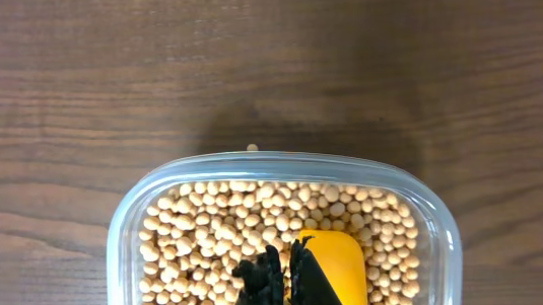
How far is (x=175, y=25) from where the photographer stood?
214mm

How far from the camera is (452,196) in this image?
21.2 centimetres

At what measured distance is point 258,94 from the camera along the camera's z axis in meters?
0.214

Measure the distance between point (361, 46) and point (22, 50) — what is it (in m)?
0.222

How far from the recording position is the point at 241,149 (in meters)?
0.216

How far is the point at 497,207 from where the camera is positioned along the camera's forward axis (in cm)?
21.1

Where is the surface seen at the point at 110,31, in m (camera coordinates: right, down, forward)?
(-0.105, -0.079, 0.216)

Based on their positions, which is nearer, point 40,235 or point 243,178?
point 243,178

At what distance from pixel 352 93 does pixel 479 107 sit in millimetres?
81

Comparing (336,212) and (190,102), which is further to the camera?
(190,102)

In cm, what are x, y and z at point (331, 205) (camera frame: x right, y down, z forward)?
(3.0, 2.7, 16.6)

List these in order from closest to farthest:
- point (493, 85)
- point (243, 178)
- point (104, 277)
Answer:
point (243, 178)
point (493, 85)
point (104, 277)

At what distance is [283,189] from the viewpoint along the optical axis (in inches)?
6.57

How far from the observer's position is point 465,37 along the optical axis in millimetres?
205

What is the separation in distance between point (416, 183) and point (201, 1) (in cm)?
16.9

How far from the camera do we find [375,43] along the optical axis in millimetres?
208

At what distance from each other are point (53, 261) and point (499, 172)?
307mm

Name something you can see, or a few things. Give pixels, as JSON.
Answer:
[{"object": "clear tub", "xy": [436, 222]}, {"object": "yellow scoop", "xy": [335, 274]}]
